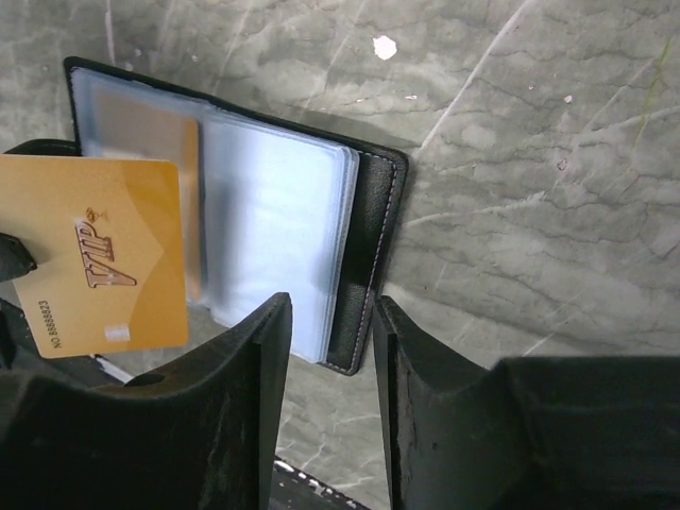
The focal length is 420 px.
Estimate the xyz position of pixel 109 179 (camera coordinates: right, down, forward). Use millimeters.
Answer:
(-72, -22, 126)

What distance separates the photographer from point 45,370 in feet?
1.06

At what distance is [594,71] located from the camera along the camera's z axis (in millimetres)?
109

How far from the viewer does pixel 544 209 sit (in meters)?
0.13

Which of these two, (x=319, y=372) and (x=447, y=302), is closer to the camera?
(x=447, y=302)

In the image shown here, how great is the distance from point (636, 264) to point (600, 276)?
0.01 m

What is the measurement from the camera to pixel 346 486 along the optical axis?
228 mm

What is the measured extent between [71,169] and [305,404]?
0.492 feet

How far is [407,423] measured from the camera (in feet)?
0.21

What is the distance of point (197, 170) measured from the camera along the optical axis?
16.6 centimetres

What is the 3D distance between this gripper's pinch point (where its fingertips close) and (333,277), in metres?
0.01

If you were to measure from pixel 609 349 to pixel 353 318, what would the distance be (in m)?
0.09

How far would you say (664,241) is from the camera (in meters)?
0.12

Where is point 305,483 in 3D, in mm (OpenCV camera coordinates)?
(-25, 136, 243)

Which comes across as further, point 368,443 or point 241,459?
point 368,443

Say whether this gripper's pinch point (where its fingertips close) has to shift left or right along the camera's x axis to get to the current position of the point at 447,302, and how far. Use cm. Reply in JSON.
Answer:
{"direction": "right", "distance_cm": 4.0}

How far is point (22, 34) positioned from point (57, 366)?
23.5 centimetres

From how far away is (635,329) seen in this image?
13.2 cm

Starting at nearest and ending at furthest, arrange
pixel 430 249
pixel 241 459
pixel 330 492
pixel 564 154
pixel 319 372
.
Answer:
1. pixel 241 459
2. pixel 564 154
3. pixel 430 249
4. pixel 319 372
5. pixel 330 492

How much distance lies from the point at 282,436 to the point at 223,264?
0.11 metres

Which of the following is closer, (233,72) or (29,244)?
(29,244)

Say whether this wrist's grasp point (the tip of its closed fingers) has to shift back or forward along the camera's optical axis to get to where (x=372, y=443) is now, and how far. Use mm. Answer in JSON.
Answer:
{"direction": "forward", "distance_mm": 56}

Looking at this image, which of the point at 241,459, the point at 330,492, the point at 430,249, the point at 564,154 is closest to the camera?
the point at 241,459

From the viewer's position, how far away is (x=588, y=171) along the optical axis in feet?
0.39

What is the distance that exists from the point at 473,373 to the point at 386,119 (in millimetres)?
90

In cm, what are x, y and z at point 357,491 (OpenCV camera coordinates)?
(0.5, 13.1, 22.6)

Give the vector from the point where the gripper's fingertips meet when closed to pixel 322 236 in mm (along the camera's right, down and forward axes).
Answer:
(-6, -22, 2)
